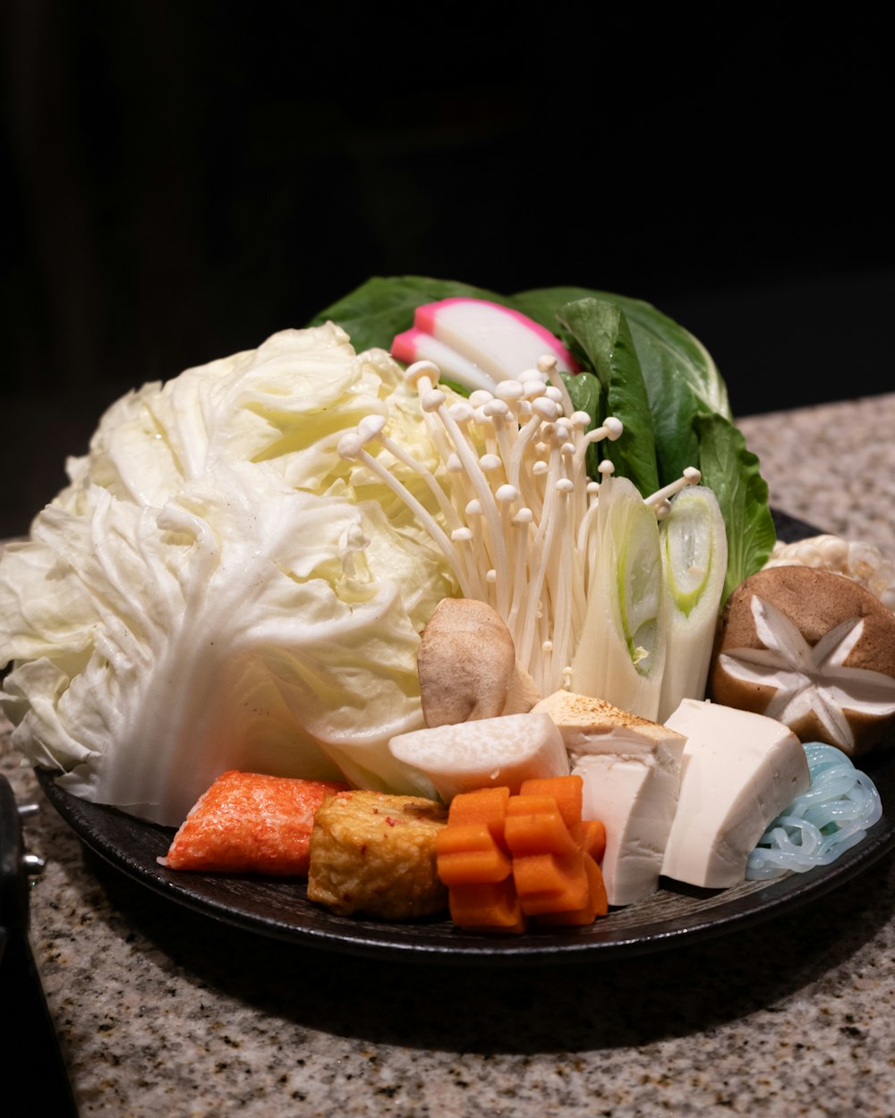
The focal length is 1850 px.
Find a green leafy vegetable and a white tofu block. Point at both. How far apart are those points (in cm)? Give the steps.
Green leafy vegetable: pixel (612, 363), depth: about 60.5 cm
White tofu block: pixel (623, 785), depth: about 49.4 cm
Gap across the image: about 12.5 cm
Depth gap = 60.5 - 49.4 = 11.1 cm
Distance = sqrt(gap across the image^2 + depth gap^2) = sqrt(12.5^2 + 11.1^2) = 16.7 cm
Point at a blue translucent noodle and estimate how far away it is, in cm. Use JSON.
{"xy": [818, 817], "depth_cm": 50.8}
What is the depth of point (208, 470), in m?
0.546
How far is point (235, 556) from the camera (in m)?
0.519
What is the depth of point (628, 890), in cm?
49.0
